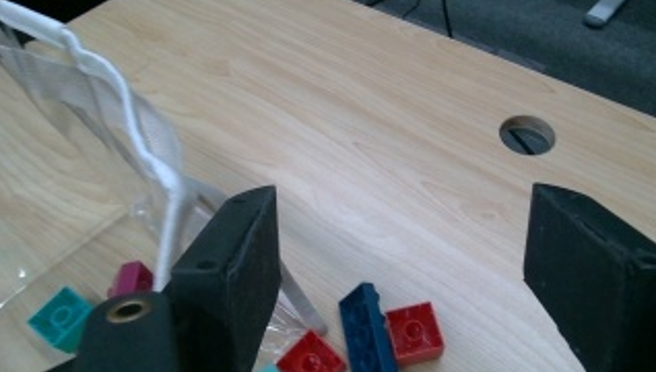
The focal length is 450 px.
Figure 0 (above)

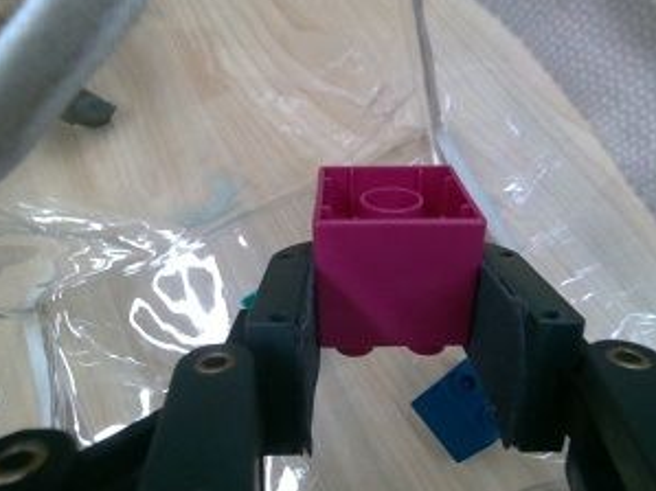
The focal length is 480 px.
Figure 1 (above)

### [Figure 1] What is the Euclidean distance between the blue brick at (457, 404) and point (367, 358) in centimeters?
5.1 centimeters

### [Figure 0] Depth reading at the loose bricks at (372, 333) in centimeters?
28.4 centimeters

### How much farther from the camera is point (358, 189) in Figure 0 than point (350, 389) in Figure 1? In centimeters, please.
15.2 centimeters

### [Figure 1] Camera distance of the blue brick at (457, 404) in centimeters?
19.2 centimeters

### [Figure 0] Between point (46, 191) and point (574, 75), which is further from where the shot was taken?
Point (574, 75)

